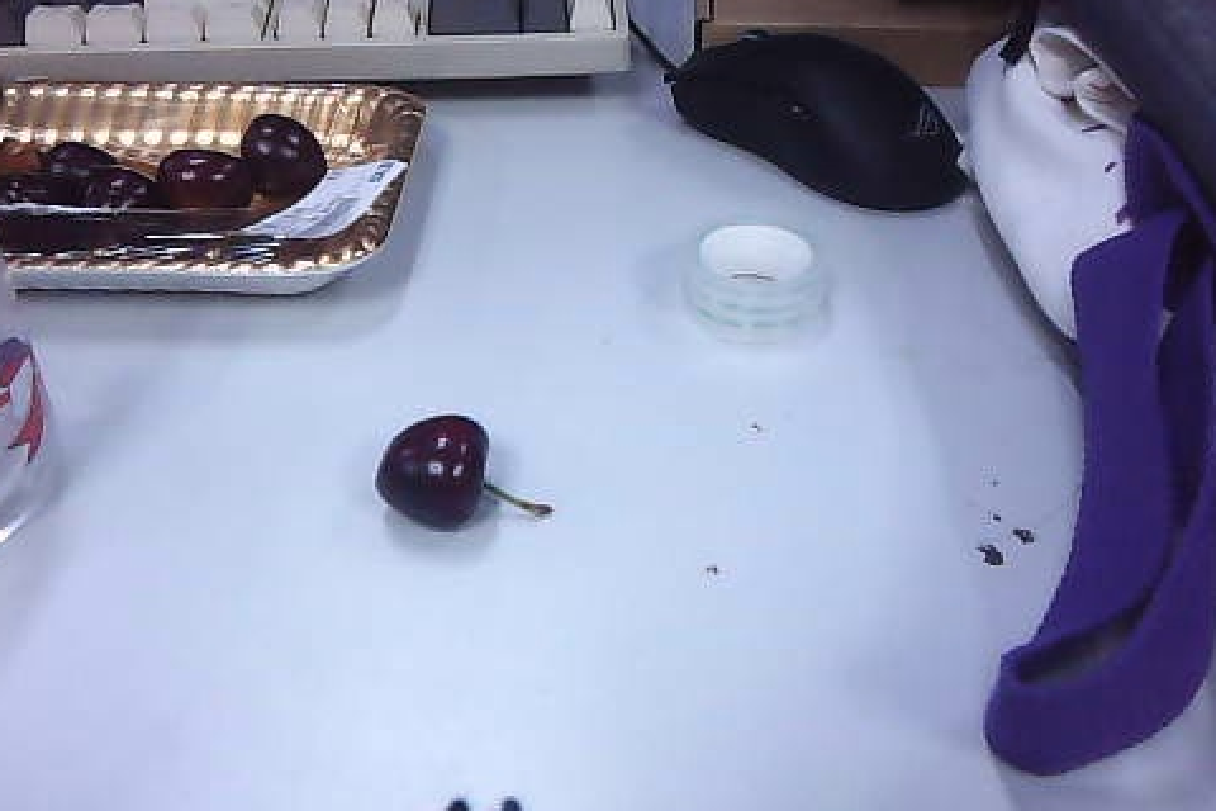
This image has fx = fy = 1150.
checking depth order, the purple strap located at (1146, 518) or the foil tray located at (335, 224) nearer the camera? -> purple strap
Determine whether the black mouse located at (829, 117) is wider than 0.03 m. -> yes
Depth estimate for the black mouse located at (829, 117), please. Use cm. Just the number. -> 42.3
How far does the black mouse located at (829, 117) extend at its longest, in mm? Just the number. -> 119
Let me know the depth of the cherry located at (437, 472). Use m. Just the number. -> 0.281
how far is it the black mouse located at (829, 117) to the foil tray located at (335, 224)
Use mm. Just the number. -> 184
